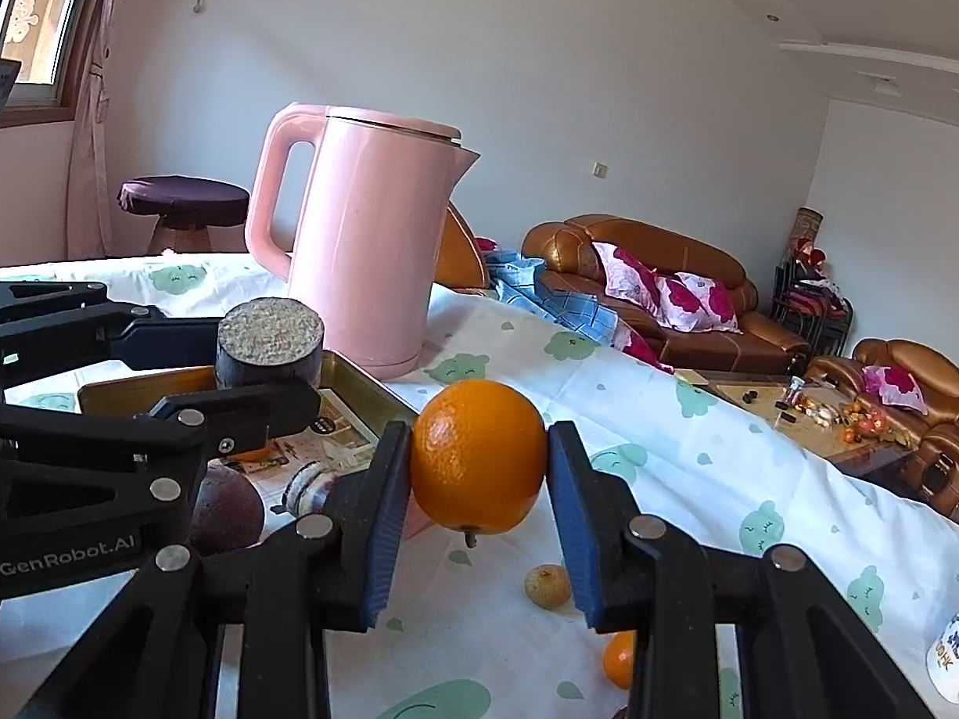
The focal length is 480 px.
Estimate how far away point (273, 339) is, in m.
0.144
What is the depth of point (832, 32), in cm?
245.6
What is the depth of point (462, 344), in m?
0.488
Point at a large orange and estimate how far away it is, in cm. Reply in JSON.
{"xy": [480, 443], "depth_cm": 10.6}
